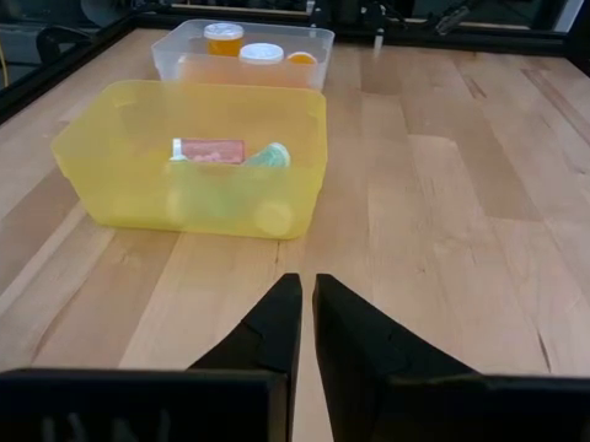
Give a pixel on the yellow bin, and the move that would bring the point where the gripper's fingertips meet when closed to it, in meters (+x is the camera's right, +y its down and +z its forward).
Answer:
(192, 172), offset (-0.071, -0.052, 0.148)

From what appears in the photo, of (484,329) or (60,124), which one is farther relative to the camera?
(60,124)

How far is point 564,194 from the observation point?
37.6 centimetres

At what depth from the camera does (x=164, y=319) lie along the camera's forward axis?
24.2cm

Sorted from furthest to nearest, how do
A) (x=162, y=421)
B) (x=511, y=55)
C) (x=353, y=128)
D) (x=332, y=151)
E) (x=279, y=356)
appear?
(x=511, y=55), (x=353, y=128), (x=332, y=151), (x=279, y=356), (x=162, y=421)

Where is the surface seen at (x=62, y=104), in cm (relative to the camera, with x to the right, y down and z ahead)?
(-27.7, -13.8, 45.5)

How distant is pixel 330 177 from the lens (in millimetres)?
374

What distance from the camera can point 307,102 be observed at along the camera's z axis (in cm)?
34.9

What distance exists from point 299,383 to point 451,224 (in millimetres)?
190

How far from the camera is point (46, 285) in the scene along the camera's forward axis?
25.5 cm

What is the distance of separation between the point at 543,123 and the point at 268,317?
1.724ft

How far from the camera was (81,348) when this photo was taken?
22.2cm

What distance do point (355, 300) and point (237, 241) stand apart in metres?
0.221

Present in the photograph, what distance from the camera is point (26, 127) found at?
412 millimetres

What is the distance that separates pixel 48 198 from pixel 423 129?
38.6cm

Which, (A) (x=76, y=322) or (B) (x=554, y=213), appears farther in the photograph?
(B) (x=554, y=213)

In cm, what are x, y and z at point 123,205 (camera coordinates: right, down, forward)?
(-12.6, -1.1, 28.3)

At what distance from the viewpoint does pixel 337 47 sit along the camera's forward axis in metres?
0.669
